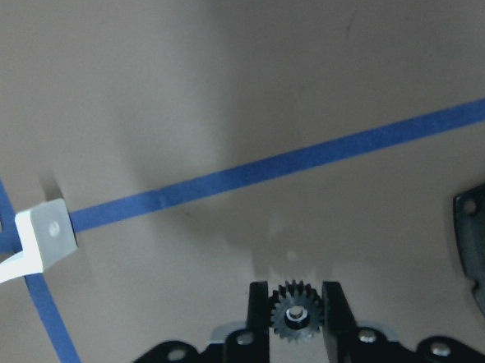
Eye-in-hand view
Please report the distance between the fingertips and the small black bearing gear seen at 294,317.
1.2 centimetres

